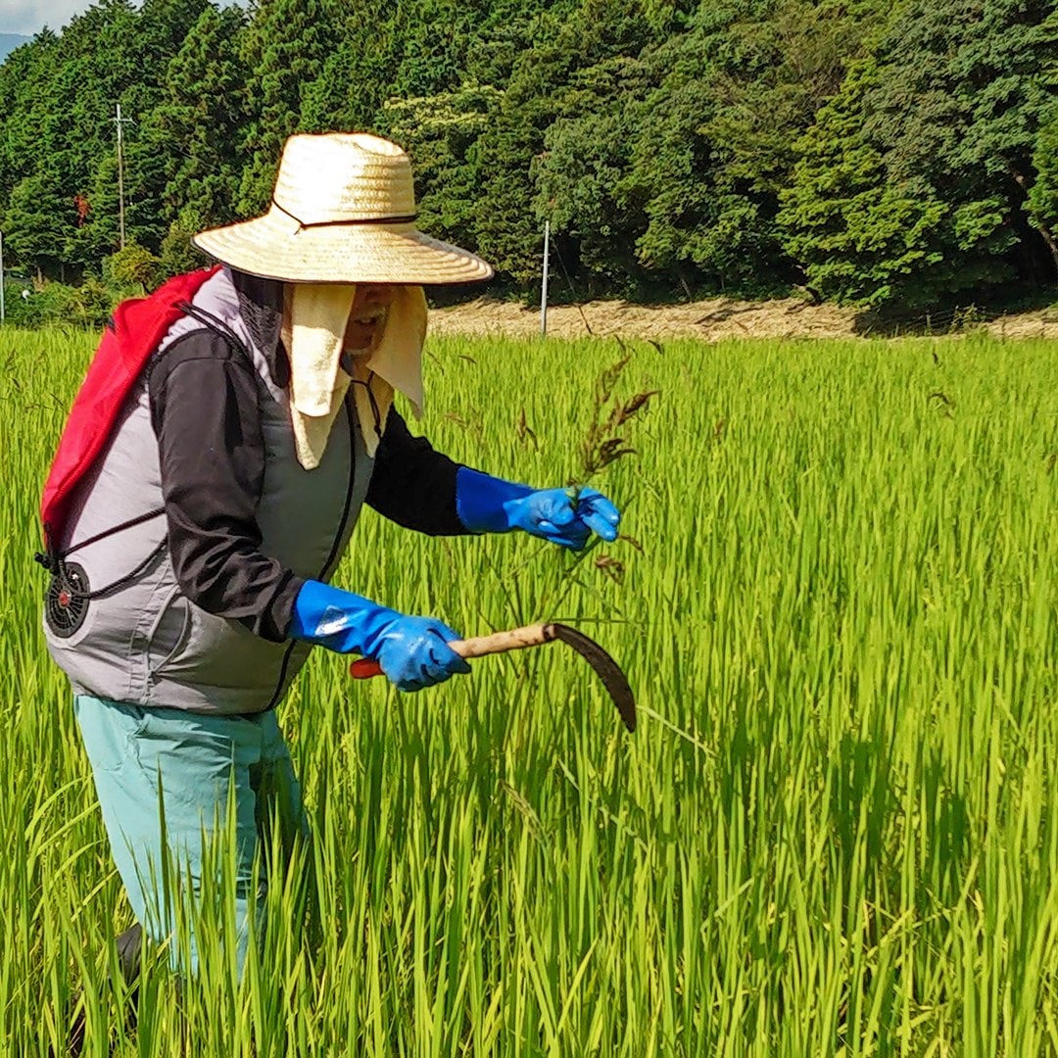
distance from the wide-brimmed straw hat near (342, 221) to the farmer near (262, 514)? (Unit: m) Roughly is fine. approximately 0.4 m
The blue rubber glove near (378, 636): more than 1 m from the lens or not? Answer yes or no. yes
Measure how far the face cover cloth near (351, 366) and pixel (140, 396) are from each other. (Unit: m) Roughly is fine. approximately 0.3 m
In this picture, how far from the camera is the face cover cloth near (351, 366)? (Unit: m) Roughly is fine. approximately 2.8 m
Give the depth of the farmer relative to the camera. (Unit: m) Roughly is fine. approximately 2.7 m
